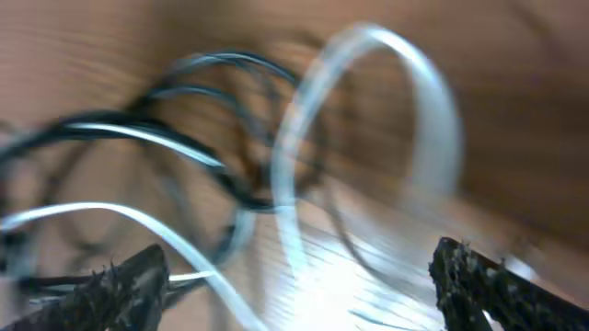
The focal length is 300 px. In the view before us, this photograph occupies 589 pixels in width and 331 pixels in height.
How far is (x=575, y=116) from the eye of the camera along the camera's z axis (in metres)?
0.104

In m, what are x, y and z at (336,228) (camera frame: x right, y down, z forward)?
(0.022, 0.031, 0.145)

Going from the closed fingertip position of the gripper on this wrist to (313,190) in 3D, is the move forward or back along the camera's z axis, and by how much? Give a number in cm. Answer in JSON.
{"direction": "forward", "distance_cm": 5.6}

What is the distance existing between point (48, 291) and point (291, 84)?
0.301 m

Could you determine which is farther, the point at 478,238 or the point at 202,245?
the point at 202,245

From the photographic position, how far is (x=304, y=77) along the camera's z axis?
0.154 metres

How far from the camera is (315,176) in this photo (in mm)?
150

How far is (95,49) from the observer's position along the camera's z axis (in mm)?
244

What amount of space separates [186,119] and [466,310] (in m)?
0.175

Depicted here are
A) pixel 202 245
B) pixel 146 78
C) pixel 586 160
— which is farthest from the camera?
pixel 146 78

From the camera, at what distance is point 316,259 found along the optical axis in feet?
0.491

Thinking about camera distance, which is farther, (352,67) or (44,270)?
(44,270)

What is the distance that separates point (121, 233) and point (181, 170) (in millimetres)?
81

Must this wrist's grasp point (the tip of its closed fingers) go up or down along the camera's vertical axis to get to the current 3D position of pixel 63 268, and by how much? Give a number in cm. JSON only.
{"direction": "down", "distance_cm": 5.9}

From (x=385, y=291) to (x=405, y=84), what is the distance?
9.3cm

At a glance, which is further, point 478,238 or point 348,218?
point 348,218

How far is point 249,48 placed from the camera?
0.170m

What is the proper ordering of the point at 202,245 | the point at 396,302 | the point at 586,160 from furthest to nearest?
the point at 202,245
the point at 396,302
the point at 586,160

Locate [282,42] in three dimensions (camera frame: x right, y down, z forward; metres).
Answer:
(-0.005, -0.065, 0.160)

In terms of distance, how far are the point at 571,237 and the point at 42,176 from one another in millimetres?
382

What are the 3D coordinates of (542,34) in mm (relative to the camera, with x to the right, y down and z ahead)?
(92, -48, 108)

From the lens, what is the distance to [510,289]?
0.070m

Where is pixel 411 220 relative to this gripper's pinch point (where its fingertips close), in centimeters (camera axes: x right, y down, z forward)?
(5.2, -1.0, 3.4)

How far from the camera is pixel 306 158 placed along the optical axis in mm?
153

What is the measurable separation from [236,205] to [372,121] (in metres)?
0.089

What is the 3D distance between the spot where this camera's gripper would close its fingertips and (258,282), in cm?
8.0

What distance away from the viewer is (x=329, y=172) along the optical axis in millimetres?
147
